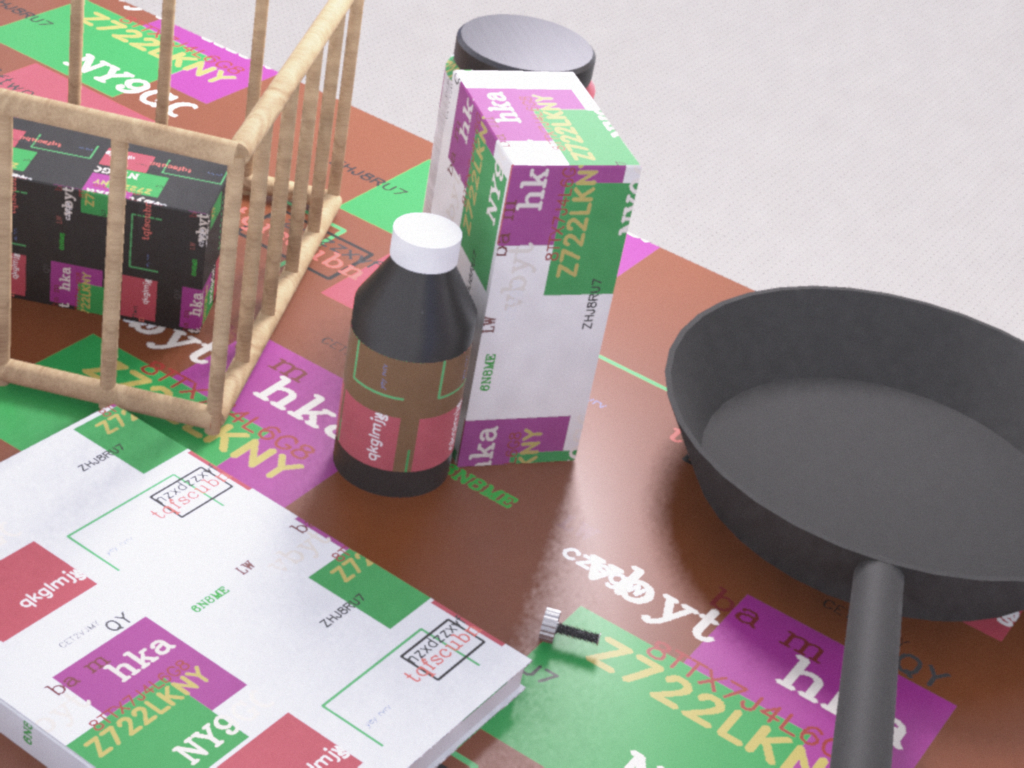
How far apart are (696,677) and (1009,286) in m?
1.927

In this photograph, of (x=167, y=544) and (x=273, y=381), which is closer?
(x=167, y=544)

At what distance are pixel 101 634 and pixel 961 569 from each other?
1.308ft

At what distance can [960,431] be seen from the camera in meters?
0.953

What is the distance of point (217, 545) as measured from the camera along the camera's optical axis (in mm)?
762

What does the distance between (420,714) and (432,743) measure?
0.61 inches

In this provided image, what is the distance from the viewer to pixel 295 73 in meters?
0.838

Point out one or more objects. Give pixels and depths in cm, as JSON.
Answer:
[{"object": "bottle", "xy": [406, 363], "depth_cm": 79.3}]

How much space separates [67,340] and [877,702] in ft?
1.446

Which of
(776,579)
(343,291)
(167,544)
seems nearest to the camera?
(167,544)

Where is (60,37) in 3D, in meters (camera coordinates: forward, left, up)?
(1.174, 0.292, 0.224)

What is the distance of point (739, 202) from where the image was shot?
2.649m

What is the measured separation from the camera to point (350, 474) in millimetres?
836

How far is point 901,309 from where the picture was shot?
97.6cm

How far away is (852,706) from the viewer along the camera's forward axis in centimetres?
67.0

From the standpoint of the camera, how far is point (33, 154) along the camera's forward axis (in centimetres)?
90.0

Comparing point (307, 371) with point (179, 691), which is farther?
point (307, 371)

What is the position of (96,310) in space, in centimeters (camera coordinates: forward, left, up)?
(91.6, 20.9, 3.7)
